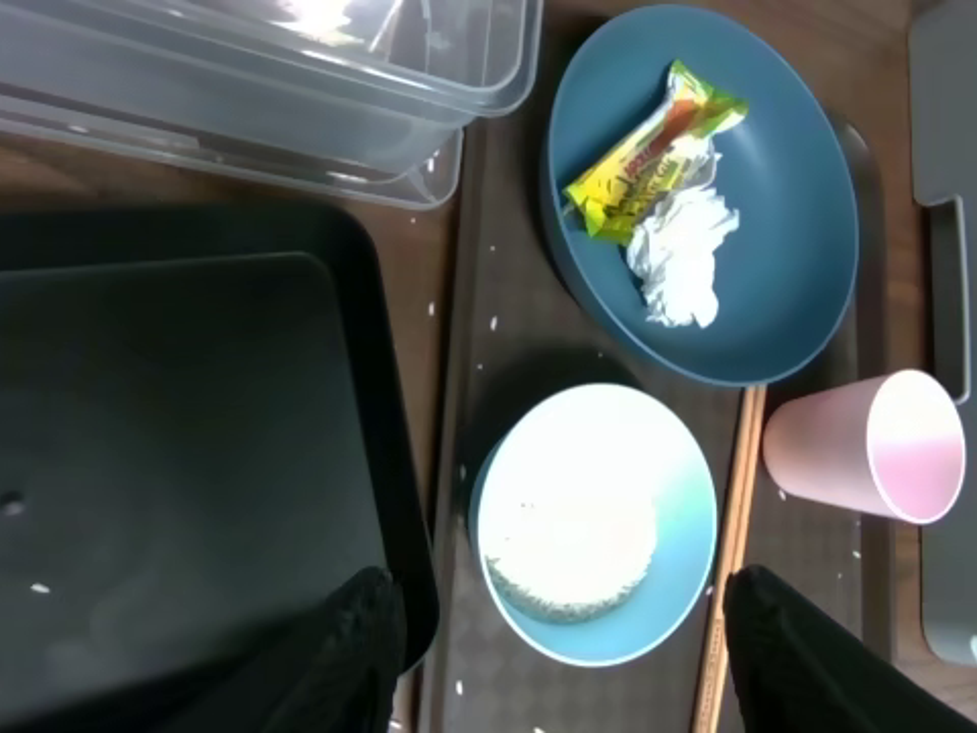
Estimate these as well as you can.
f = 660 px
- sideways alignment to the pinkish-white cup at (864, 444): Right by 148 mm
- the black tray at (139, 357) horizontal side vs hand: Left
- the pinkish-white cup at (864, 444) forward separation from the jaw tips along the gripper's pointing direction: 198 mm
- measured fingertip distance to the bowl at (786, 261): 344 mm
- forward distance from fingertips along the gripper's pointing direction to the black tray at (139, 357): 160 mm
